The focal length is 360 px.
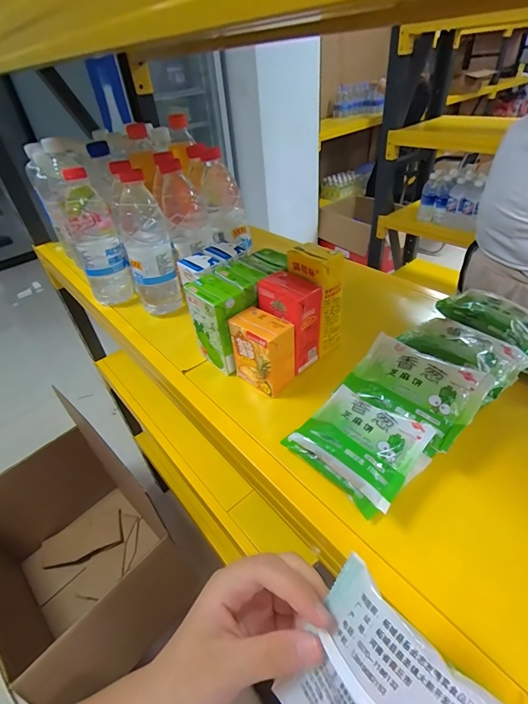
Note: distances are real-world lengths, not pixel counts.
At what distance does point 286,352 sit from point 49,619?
1526 millimetres

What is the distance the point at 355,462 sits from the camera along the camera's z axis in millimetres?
302

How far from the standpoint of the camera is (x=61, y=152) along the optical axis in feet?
1.86

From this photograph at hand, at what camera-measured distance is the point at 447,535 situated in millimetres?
294

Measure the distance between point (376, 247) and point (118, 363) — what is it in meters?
1.52

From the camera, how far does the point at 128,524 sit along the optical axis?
1467 millimetres

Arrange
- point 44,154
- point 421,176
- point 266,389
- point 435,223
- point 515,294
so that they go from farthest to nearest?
point 421,176, point 435,223, point 515,294, point 44,154, point 266,389

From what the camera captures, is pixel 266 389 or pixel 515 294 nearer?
pixel 266 389

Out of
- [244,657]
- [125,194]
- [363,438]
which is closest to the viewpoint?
[244,657]

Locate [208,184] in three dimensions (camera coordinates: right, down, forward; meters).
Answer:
(-0.086, -0.257, 0.557)

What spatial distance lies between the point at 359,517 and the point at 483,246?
1199 millimetres

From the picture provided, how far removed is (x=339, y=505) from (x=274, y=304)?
0.720 ft

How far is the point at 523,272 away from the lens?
109.1cm

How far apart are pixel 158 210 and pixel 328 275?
289 mm

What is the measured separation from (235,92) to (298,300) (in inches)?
103.54

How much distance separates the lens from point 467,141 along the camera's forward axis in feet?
5.67

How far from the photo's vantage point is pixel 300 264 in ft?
1.37

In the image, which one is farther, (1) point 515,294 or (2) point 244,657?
(1) point 515,294

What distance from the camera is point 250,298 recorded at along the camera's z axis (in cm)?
42.9

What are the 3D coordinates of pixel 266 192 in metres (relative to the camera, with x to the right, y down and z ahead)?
(0.016, -1.167, 2.655)

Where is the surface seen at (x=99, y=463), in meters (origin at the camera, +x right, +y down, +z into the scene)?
(-0.664, 0.450, 1.463)

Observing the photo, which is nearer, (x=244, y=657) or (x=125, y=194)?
(x=244, y=657)

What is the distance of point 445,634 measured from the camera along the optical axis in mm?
246
